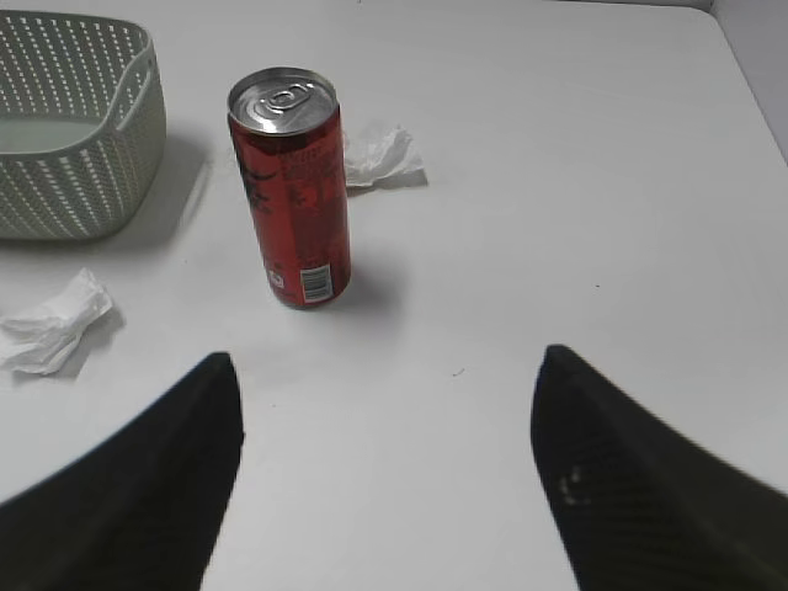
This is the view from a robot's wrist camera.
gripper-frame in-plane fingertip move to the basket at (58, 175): left by 19.2 cm / down by 2.3 cm
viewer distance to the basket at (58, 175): 36.0 cm
